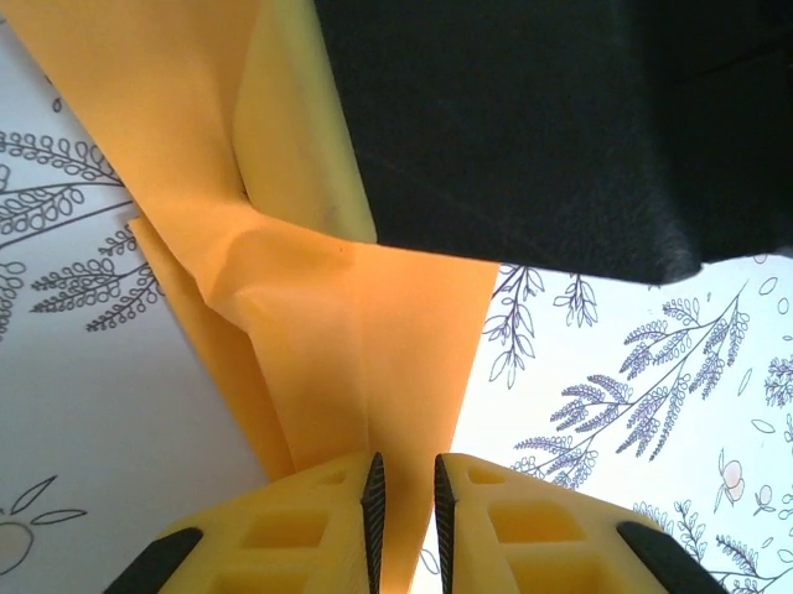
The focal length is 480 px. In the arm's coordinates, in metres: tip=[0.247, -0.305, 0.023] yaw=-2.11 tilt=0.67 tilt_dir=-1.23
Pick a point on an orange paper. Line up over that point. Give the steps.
Orange paper: at (362, 333)
Where the gripper would land: (396, 465)
Offset right in the image ~ -0.008 m
Offset up in the image ~ 0.028 m
Image right, in the arm's axes = (cos(yaw), sin(yaw)) = (cos(-2.11), sin(-2.11)) = (-0.513, -0.858)
Image up, in the arm's axes = (-sin(yaw), cos(yaw)) = (0.858, -0.513)
Move = offset right * image right + offset up * image up = -0.008 * (-0.513, -0.858) + 0.028 * (0.858, -0.513) = (0.028, -0.007) m
Goal = tip + move = (0.247, -0.305) + (0.028, -0.007) = (0.275, -0.312) m
Distance to move = sqrt(0.028**2 + (-0.007)**2) = 0.029 m
Lined up before the move (within 0.02 m)? 0.029 >= 0.02, so no
